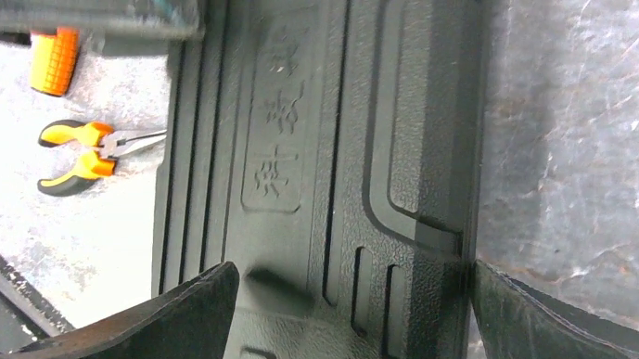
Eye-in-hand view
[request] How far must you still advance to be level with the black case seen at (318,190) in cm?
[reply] 2.0
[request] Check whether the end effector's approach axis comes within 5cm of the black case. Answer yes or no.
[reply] Yes.
